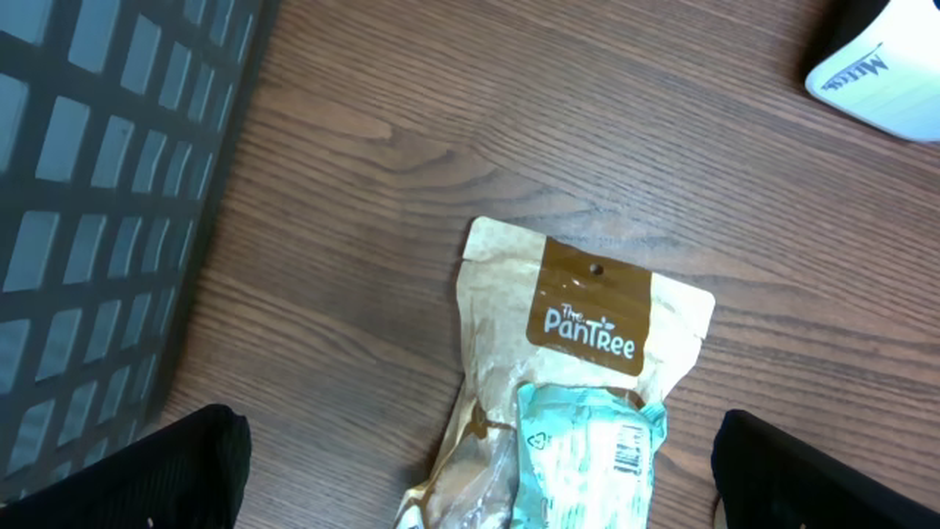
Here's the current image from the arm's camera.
Prompt: Gripper-to-barcode at [627, 457] alignment offset, please.
Response: Shift 7.8 cm right and 11.7 cm down.

Prompt: Identify whether the brown snack bag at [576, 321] is left or right of the gripper in the image.
Response: Right.

Prompt: Does the TCP fall short of the brown snack bag after 20 cm along its heading? (yes/no)
Response: No

Prompt: How far ahead of your fingertips is the barcode at [627, 457], counting only the way the gripper faces?
Response: 9.9 cm in the pointing direction.

